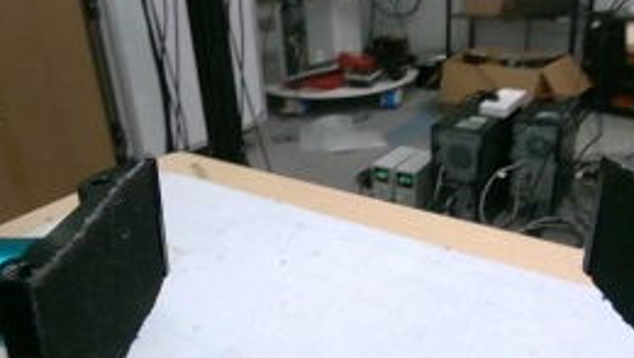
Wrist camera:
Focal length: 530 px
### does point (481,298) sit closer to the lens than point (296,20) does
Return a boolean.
true

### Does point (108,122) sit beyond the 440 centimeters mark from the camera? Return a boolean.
false

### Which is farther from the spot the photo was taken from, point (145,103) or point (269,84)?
point (269,84)

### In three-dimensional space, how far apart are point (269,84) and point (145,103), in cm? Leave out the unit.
110

